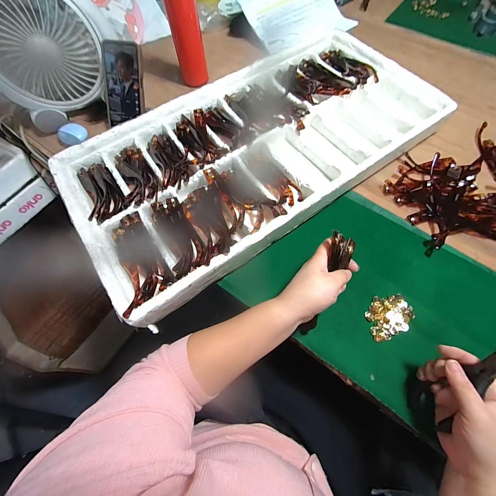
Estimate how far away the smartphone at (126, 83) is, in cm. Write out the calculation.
Opposite edges: (118, 40), (125, 122)
Physical size parallel to the image plane ≈ 16.8 cm
Apparent size = √((125 − 118)² + (122 − 40)²) = 82 px
Focal length ≈ 230 px
Distance = focal length × physical size / apparent size = 230 × 16.8 / 82 = 47.1 cm
